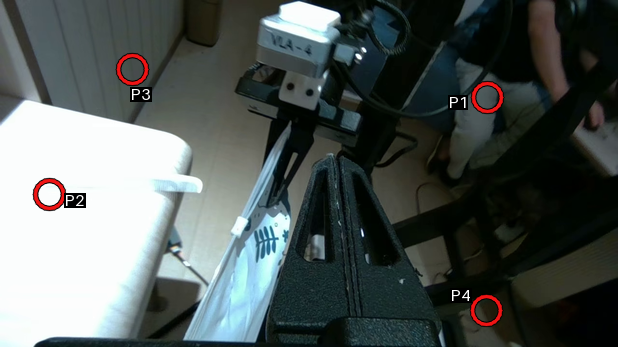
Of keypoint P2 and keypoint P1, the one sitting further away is keypoint P1.
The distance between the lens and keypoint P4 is 1.403 meters.
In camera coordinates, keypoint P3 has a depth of 1.264 meters.
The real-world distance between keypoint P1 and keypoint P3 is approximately 1.556 meters.
